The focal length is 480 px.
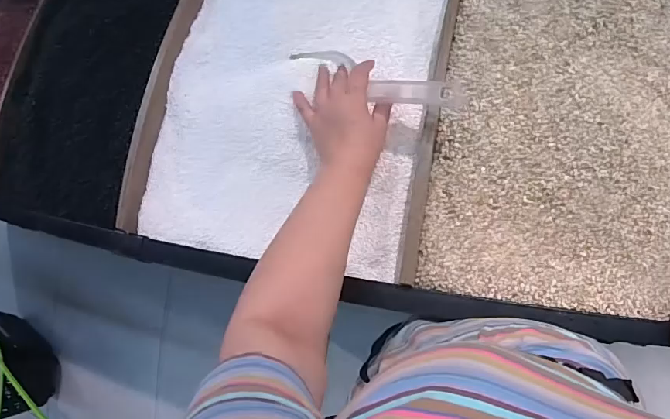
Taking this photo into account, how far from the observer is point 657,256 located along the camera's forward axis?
465mm

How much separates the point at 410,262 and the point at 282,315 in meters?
0.189

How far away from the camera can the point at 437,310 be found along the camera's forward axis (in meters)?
0.529

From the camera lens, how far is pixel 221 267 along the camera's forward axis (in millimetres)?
598

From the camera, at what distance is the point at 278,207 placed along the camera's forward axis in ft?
1.907

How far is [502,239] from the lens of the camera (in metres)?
0.529

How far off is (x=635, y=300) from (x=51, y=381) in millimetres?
1899

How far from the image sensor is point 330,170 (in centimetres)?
48.2

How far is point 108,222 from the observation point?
2.084ft

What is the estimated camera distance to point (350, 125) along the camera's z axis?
49.7 cm

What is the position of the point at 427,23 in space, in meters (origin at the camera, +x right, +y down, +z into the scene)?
(0.111, -0.246, 0.587)

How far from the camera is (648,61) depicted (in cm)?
48.3

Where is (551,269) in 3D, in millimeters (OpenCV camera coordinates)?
(246, 69, 503)

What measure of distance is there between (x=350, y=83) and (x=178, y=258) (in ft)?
1.029

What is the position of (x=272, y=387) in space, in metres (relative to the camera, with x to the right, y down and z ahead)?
(-0.045, 0.113, 0.295)

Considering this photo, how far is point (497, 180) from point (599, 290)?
0.177m

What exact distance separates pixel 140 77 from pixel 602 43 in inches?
25.43
